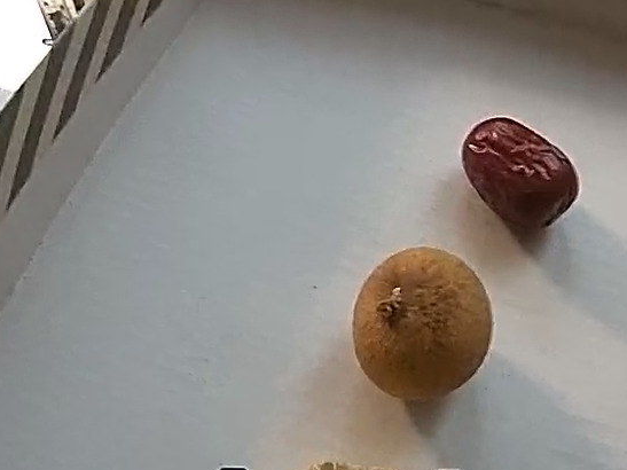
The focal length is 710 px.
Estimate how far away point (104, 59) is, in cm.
15.4
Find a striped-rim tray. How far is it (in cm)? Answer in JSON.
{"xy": [116, 25], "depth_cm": 15.3}
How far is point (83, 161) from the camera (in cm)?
16.0
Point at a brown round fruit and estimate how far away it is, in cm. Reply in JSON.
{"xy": [422, 323], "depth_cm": 11.9}
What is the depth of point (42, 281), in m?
0.15
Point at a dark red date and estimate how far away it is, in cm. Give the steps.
Position in the image: (518, 171)
Opposite edges: (473, 127), (560, 214)
Size in pixels = √((560 - 473)² + (214 - 127)²) = 123 px
Real size ≈ 2.7 cm
Distance = focal length × real size / size in pixels = 710 × 2.7 / 123 = 15.6 cm
